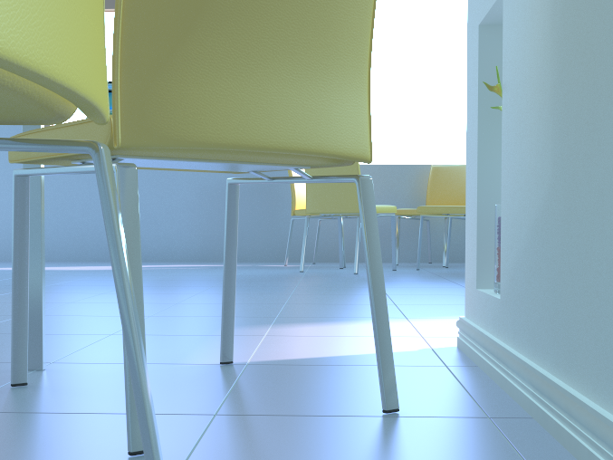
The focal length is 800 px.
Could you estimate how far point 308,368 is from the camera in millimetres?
1387

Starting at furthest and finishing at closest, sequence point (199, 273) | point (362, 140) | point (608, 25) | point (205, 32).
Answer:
point (199, 273)
point (362, 140)
point (205, 32)
point (608, 25)

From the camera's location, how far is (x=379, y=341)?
1.05 meters

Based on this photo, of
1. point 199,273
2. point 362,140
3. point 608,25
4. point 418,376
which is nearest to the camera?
point 608,25

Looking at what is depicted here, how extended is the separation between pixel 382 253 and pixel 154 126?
503 centimetres

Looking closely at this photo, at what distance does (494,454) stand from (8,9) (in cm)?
66

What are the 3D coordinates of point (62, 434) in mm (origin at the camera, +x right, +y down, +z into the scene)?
(-286, 240, 933)

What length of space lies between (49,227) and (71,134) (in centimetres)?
521

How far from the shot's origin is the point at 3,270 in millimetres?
4670

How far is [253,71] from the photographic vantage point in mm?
959

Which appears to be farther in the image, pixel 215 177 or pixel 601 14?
pixel 215 177

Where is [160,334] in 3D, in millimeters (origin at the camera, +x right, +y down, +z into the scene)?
(-333, 239, 1827)

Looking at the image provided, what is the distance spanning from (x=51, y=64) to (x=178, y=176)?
5464mm

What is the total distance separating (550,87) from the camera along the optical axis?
3.29ft

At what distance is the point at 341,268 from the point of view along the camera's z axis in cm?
490

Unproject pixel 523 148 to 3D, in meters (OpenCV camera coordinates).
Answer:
(0.31, -0.11, 1.14)

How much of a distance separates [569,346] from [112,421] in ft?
1.83

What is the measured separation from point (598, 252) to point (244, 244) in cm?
514

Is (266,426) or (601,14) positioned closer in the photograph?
(601,14)

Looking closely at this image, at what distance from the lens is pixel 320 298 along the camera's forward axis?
280 cm

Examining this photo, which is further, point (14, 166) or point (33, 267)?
point (14, 166)

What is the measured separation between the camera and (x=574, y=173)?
0.90m

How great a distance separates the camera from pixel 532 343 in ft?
3.54
